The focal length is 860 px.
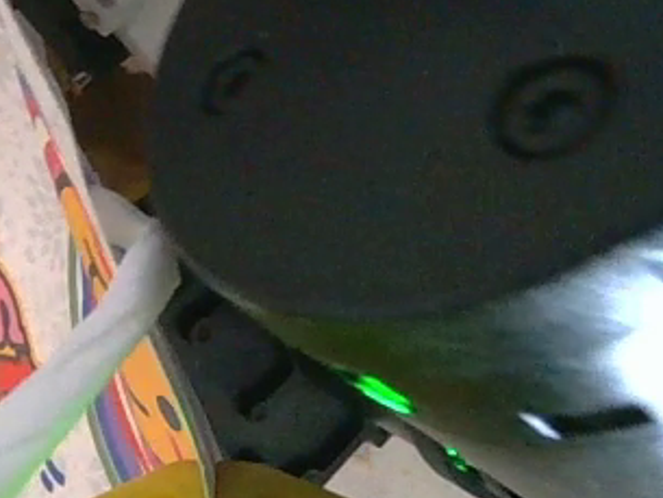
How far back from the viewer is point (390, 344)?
4.9 centimetres

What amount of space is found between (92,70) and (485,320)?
0.392ft

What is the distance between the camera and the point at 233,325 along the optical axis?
0.16 meters

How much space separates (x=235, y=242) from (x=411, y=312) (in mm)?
15

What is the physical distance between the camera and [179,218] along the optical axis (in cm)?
6.0

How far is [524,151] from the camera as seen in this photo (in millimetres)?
45

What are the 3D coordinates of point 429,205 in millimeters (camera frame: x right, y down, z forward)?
(5, -2, 47)

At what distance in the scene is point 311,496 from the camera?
3.26 inches

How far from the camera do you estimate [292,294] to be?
5.1cm

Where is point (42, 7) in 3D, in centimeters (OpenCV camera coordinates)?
(-4.9, -4.1, 13.7)

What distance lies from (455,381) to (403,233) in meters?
0.01

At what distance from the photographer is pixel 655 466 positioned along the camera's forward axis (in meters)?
0.06

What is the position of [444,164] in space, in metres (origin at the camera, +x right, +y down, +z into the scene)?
(0.006, -0.005, 0.048)

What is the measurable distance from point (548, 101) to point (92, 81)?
0.12 meters

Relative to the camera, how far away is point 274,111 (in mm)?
60

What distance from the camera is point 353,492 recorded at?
1.312 ft

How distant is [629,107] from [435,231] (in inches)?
0.44

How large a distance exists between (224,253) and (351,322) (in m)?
0.01
